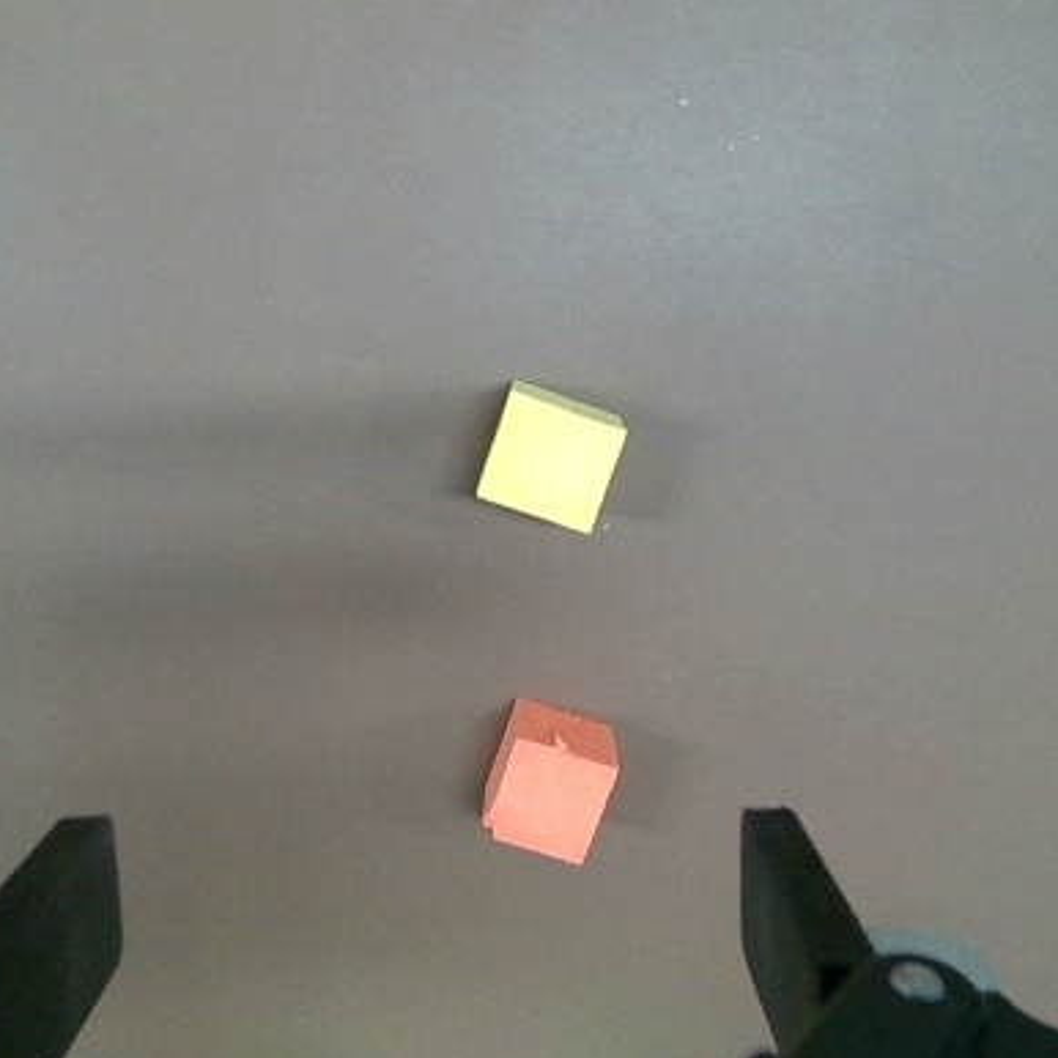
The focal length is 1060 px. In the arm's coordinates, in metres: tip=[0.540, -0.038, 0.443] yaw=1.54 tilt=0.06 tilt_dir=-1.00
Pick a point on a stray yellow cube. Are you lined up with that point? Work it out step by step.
Stray yellow cube: at (555, 450)
Spot straight below the gripper: (511, 443)
Gap right in the picture ≈ 0.022 m
Gap up in the picture ≈ -0.003 m
Picture right, in the arm's axes = (cos(yaw), sin(yaw)) = (cos(1.54), sin(1.54)) = (0.031, 1.000)
Picture up, in the arm's axes = (-sin(yaw), cos(yaw)) = (-1.000, 0.031)
Move = gap right × picture right + gap up × picture up = 0.022 × (0.031, 1.000) + (-0.003) × (-1.000, 0.031) = (0.004, 0.022) m
Goal = tip + move = (0.540, -0.038) + (0.004, 0.022) = (0.544, -0.016) m
Distance to move = √(0.004² + 0.022²) = 0.022 m
Lined up (within 0.02 m)? 0.022 ≥ 0.02, so no
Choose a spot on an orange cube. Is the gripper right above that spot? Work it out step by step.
Orange cube: at (555, 771)
Spot straight below the gripper: (511, 443)
Gap right in the picture ≈ 0.022 m
Gap up in the picture ≈ -0.179 m
Picture right, in the arm's axes = (cos(yaw), sin(yaw)) = (cos(1.54), sin(1.54)) = (0.031, 1.000)
Picture up, in the arm's axes = (-sin(yaw), cos(yaw)) = (-1.000, 0.031)
Move = gap right × picture right + gap up × picture up = 0.022 × (0.031, 1.000) + (-0.179) × (-1.000, 0.031) = (0.180, 0.016) m
Goal = tip + move = (0.540, -0.038) + (0.180, 0.016) = (0.720, -0.022) m
Distance to move = √(0.180² + 0.016²) = 0.181 m
Lined up (within 0.02 m)? 0.181 ≥ 0.02, so no
